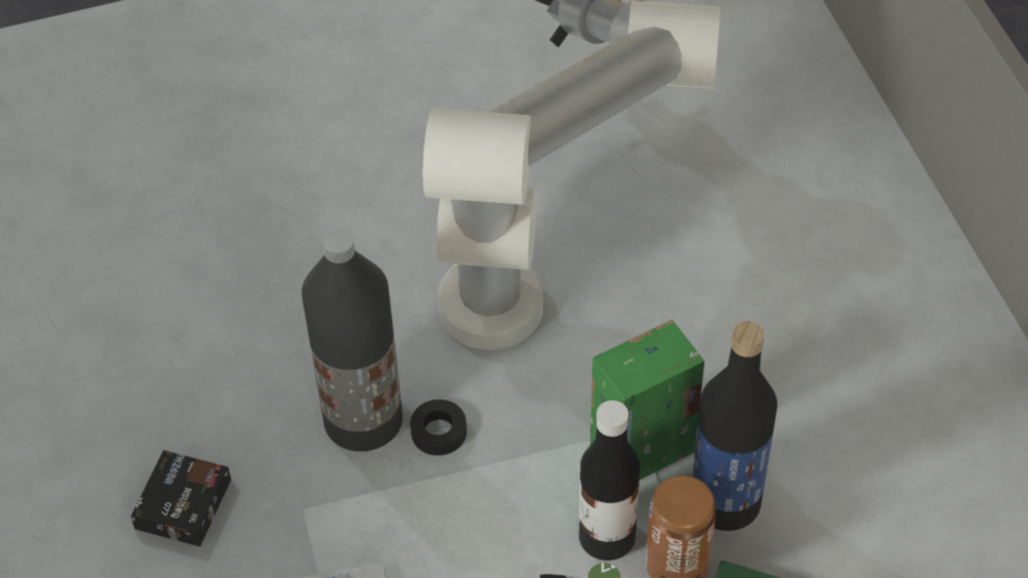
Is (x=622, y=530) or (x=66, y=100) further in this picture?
(x=66, y=100)

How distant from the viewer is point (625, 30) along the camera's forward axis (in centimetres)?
215.9

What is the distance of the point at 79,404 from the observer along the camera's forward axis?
213.9 cm

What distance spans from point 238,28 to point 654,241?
0.636 m

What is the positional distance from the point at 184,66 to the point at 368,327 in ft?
2.225

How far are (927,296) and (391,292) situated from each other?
618 millimetres

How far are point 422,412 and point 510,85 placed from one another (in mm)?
517

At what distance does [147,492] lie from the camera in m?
2.035

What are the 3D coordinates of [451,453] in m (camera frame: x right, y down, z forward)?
(-0.068, 0.179, 2.092)

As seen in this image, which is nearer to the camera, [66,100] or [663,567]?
[663,567]

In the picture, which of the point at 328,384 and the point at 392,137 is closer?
the point at 328,384

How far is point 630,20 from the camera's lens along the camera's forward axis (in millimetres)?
2109

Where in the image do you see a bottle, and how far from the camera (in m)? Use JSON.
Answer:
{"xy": [736, 431], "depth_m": 1.878}

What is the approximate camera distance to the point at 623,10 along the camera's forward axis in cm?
217.1

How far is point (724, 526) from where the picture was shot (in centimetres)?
202.0

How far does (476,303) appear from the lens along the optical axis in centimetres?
214.7

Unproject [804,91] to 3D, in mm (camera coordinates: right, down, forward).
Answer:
(364, -247, 2410)

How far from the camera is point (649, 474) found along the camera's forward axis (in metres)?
2.066
